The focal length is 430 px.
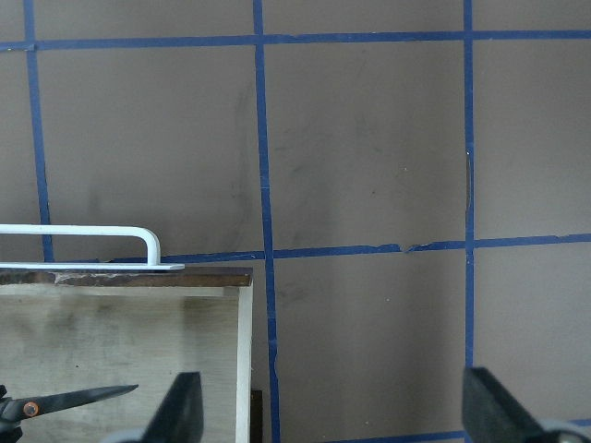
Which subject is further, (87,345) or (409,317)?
(409,317)

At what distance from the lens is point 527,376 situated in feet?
1.74

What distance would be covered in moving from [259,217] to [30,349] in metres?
0.25

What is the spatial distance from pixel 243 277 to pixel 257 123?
22.2cm

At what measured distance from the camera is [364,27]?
1.561ft

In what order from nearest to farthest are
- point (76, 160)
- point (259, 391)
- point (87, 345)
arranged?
point (87, 345), point (76, 160), point (259, 391)

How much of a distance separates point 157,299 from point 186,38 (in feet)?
0.93

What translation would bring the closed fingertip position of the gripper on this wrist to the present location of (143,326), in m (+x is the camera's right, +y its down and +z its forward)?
(-0.145, 0.032, 0.206)

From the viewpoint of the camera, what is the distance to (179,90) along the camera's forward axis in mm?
468

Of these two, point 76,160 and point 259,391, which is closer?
point 76,160

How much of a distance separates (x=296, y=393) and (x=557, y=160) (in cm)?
41.8

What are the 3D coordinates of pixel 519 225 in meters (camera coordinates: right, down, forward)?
(0.262, 0.008, 0.511)

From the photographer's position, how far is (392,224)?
0.50m

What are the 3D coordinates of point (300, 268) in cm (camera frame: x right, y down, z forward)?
(0.0, 5.7, 49.7)

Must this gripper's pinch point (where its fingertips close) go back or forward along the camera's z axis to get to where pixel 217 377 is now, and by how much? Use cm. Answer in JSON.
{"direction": "forward", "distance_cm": 21.4}

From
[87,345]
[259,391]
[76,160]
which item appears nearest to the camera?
[87,345]

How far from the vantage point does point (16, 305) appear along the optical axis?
36.1cm

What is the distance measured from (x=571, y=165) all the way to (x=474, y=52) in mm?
180

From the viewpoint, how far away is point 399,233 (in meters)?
0.50

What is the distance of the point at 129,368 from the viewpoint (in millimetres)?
363

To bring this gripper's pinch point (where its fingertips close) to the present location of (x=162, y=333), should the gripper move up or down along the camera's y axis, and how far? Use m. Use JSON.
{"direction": "down", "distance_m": 0.039}

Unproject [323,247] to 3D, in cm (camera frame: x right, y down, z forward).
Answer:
(2.7, 3.4, 49.7)

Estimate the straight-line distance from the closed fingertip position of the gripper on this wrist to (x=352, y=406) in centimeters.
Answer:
39.9

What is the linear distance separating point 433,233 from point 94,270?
36.3 centimetres

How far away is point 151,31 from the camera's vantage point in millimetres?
460

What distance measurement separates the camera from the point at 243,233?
1.603 feet
